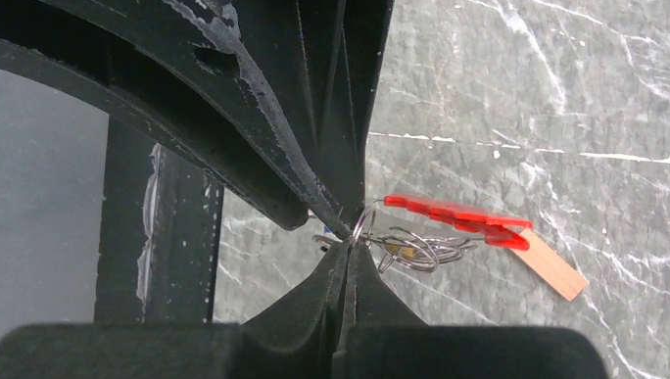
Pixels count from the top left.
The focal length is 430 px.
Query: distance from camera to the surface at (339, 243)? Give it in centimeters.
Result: 14
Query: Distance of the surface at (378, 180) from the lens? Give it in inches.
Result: 16
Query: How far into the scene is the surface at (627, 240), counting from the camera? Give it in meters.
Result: 0.37
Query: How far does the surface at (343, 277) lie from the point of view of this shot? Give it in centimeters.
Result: 11
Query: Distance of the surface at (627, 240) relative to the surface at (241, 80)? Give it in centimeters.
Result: 41
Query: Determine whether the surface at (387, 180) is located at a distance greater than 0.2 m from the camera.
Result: yep
